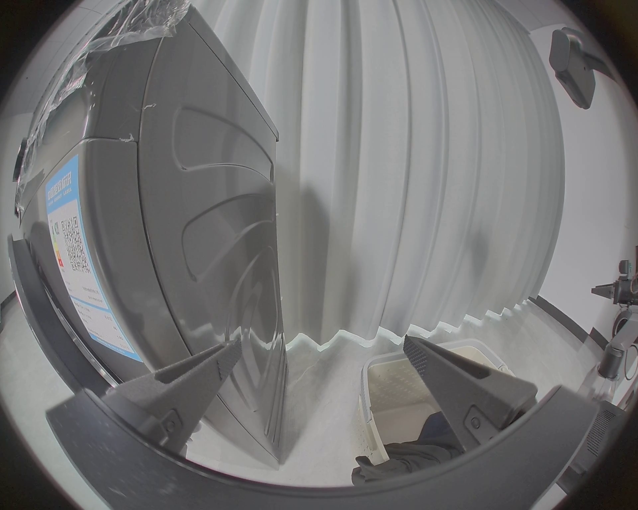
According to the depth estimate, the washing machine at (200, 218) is 11.6 cm from the camera.
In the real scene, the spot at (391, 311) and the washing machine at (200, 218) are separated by 85.2 cm, point to point.
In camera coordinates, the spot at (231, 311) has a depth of 17.1 cm.
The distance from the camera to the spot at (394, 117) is 46.0 cm.
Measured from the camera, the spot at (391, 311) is 77.6 cm away.
